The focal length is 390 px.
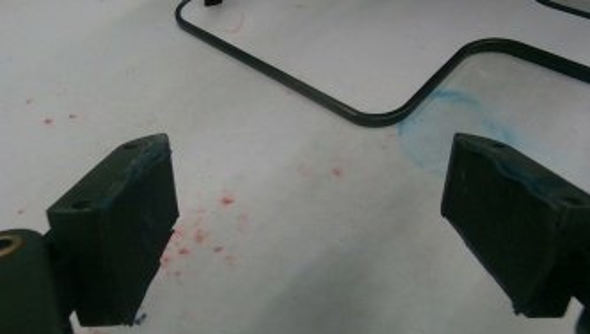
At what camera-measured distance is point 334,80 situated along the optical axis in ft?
0.604

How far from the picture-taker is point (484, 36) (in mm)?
193

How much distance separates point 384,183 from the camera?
0.497 feet

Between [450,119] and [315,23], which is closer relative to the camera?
[450,119]

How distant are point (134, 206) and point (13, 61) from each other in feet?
0.683

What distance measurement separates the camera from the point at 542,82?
0.176m

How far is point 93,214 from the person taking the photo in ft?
0.235

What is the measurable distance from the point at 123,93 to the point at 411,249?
6.29 inches

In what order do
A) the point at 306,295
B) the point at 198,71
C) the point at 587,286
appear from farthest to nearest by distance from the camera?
the point at 198,71
the point at 306,295
the point at 587,286

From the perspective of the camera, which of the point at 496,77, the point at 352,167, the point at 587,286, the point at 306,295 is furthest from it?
the point at 496,77

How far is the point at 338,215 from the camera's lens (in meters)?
0.145

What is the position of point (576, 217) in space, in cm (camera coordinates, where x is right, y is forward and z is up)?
(5.0, 6.9, -0.9)

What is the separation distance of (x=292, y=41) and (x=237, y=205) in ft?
0.327

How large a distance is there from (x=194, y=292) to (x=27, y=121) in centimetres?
13.6

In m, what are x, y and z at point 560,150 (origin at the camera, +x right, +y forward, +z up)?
(0.105, 0.153, 0.007)

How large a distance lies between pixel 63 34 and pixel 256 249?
199mm

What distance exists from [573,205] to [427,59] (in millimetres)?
132

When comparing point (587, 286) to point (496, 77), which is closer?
point (587, 286)

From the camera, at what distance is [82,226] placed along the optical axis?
0.072m

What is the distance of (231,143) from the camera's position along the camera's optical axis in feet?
0.563

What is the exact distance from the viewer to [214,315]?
0.126 metres

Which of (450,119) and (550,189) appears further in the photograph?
(450,119)

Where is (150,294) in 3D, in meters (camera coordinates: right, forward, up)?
(-0.051, 0.132, -0.045)
